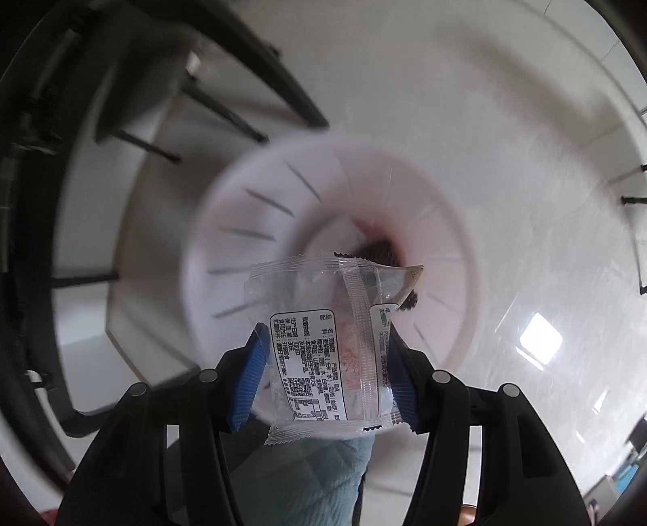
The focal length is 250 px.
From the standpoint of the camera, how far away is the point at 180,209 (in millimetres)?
889

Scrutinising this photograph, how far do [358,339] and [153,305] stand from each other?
1214 mm

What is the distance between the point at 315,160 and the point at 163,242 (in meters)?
0.996

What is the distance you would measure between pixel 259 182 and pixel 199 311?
0.460 ft

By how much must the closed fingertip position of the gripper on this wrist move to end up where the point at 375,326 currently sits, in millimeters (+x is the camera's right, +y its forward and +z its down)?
(22, -24, -10)

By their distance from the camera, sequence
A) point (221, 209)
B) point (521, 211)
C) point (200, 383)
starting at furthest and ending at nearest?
point (521, 211), point (221, 209), point (200, 383)

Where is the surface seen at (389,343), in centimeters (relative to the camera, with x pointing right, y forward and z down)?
(2.9, 10.1, 3.3)

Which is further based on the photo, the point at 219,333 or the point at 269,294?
the point at 219,333

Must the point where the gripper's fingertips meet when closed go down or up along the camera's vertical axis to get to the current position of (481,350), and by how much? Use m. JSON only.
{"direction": "down", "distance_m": 0.214}

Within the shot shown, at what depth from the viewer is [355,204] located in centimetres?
30.0

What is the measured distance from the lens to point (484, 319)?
1.959 feet

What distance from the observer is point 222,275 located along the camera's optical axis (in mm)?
258

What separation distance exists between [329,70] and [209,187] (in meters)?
0.615

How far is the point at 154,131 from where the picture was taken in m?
0.912

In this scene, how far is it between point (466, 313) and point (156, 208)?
1196 mm

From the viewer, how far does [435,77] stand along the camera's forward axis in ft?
1.887

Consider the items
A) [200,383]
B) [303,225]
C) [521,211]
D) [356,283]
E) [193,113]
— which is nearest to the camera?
[200,383]

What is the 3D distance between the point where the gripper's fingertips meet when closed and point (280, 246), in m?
0.229

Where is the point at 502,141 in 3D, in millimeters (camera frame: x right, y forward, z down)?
(544, 539, -377)

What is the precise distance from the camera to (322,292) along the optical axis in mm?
115

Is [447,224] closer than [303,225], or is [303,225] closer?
[447,224]

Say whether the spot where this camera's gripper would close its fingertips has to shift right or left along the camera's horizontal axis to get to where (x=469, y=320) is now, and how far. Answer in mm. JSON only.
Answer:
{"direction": "right", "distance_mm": 107}

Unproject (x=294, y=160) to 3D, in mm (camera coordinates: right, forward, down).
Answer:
(-26, 213, -97)

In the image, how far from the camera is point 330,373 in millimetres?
103

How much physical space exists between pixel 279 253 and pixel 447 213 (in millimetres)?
241

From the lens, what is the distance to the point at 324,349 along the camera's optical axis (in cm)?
10.4

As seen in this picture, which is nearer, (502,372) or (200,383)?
(200,383)
